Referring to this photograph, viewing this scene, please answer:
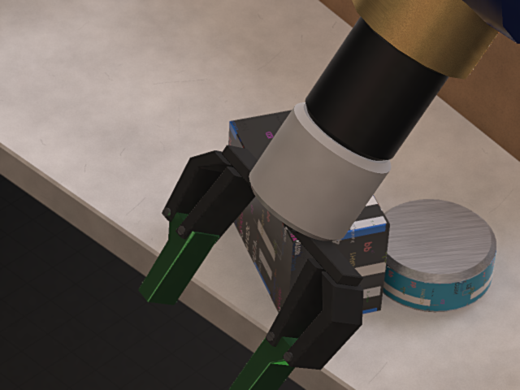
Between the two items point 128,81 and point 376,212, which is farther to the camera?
point 128,81

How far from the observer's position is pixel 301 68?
67.21 inches

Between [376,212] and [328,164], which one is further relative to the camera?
[376,212]

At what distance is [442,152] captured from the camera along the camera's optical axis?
1637 mm

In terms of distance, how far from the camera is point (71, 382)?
2.606 m

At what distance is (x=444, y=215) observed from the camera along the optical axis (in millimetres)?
1529

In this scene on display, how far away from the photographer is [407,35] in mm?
1024

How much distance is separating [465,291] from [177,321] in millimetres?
1224

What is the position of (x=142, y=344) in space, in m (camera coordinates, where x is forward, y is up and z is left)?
(2.660, -0.178, 0.140)

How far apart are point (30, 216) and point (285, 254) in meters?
1.405

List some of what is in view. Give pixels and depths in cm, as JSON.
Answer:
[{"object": "can", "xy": [438, 256], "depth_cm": 149.7}]

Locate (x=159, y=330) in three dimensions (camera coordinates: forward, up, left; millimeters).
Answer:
(2679, -163, 121)

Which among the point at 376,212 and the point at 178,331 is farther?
the point at 178,331

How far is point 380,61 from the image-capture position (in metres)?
1.038

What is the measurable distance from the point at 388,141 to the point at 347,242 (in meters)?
0.399

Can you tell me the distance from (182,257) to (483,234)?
1.415ft

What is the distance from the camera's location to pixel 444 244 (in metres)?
1.506

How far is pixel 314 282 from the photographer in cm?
106.7
